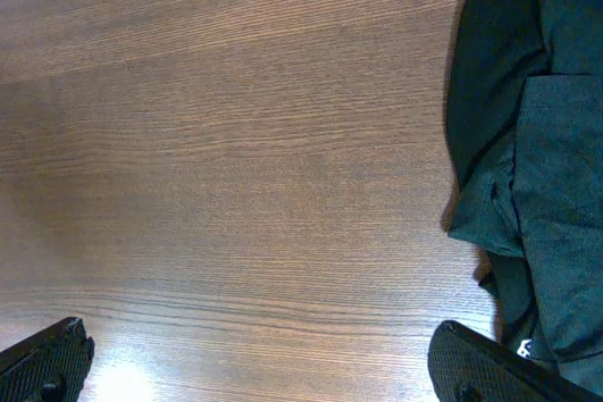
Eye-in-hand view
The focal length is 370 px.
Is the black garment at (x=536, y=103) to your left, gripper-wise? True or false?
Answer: False.
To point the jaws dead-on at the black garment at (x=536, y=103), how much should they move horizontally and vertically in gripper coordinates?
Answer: 20 cm right / 3 cm up.
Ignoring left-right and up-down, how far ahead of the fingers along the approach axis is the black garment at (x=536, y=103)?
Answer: 20 cm forward.
